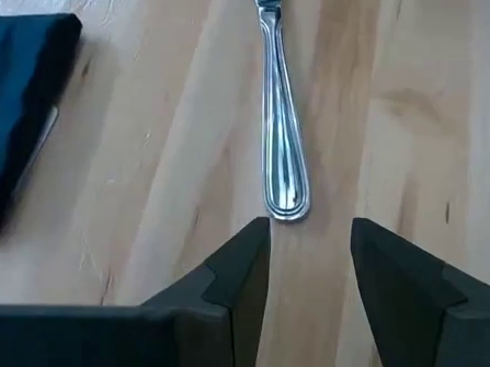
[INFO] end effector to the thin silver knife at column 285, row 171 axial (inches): 2.0
